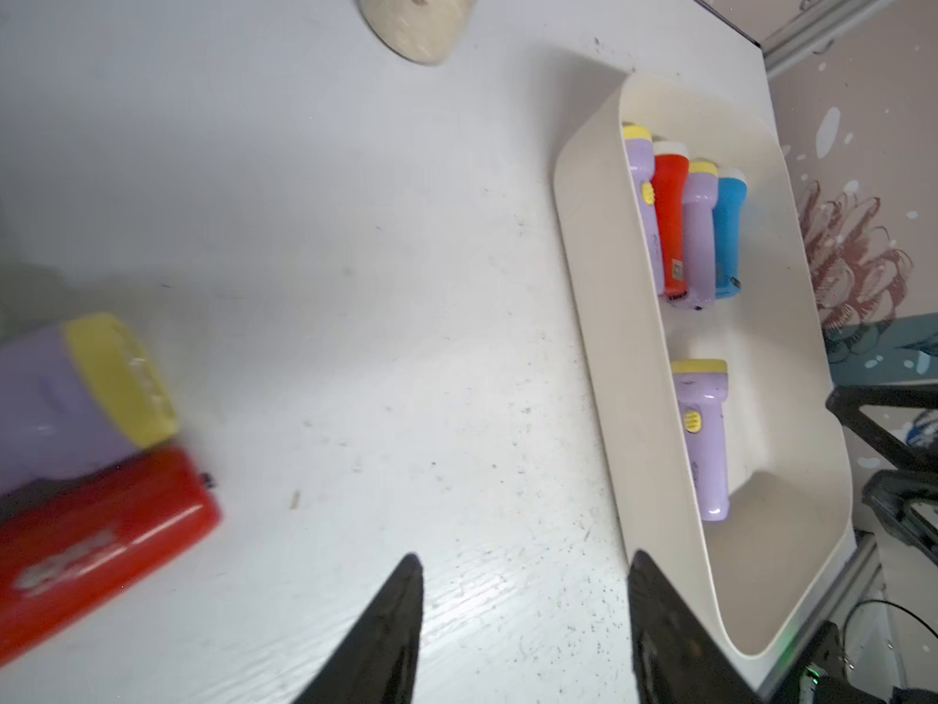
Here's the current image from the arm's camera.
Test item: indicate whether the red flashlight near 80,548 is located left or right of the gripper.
To center on the red flashlight near 80,548, the arm must translate left.

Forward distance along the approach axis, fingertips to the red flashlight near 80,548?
Projected onto the approach axis, the distance from the fingertips to the red flashlight near 80,548 comes to 1.7 centimeters.

